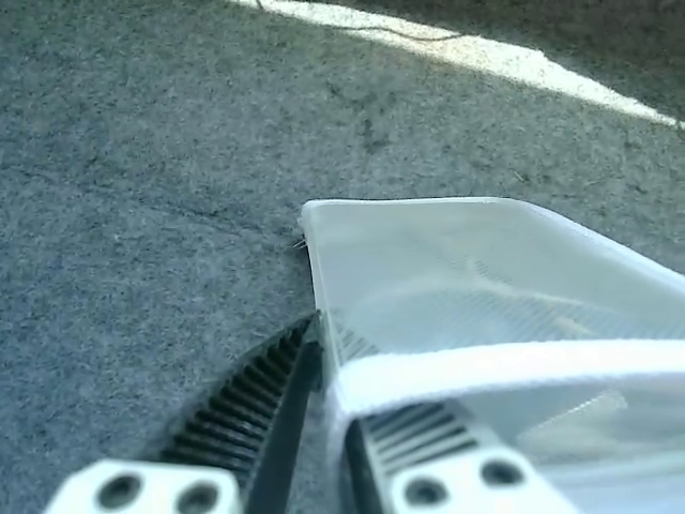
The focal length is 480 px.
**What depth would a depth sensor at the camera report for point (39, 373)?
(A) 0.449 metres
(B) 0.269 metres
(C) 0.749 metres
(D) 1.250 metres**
B

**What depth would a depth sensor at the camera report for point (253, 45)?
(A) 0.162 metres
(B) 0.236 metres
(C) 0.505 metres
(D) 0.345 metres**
D

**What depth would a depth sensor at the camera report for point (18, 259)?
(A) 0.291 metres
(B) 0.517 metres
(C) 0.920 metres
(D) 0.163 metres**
A

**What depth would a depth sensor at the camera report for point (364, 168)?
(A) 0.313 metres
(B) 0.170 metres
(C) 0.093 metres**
A

